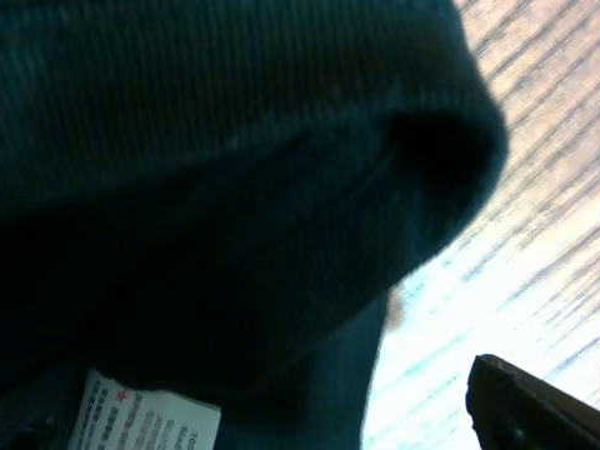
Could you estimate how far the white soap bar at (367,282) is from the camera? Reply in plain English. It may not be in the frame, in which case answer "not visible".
not visible
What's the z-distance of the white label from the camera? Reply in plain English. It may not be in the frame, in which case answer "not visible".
Its depth is about 99 mm.
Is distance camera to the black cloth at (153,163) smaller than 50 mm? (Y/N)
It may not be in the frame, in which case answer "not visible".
N
